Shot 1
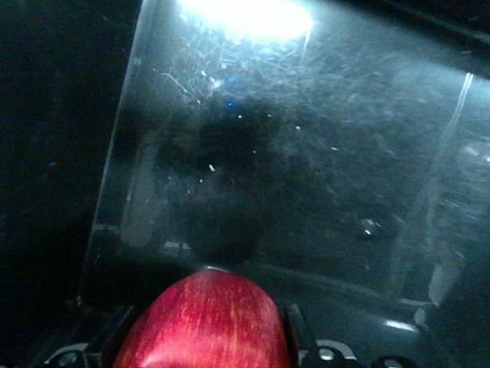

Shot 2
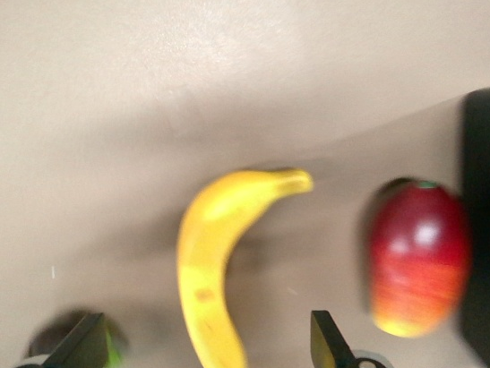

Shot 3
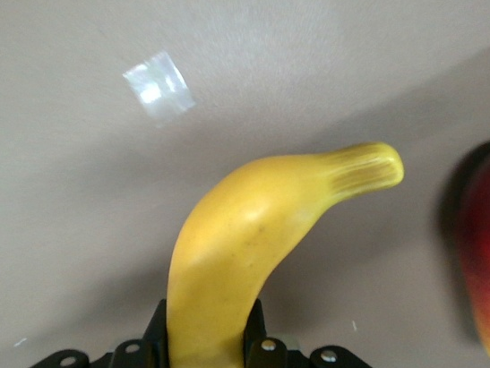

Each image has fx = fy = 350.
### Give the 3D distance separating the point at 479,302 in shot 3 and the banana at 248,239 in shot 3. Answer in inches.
5.2 in

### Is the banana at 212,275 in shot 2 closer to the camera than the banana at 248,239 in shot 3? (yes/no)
no

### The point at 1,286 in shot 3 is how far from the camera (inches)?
7.1 in

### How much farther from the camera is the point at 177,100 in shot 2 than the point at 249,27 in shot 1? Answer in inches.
2.7 in

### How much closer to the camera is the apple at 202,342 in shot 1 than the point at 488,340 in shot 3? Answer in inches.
2.6 in

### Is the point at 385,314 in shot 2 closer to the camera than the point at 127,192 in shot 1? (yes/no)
no

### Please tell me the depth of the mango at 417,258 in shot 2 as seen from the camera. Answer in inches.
9.0 in

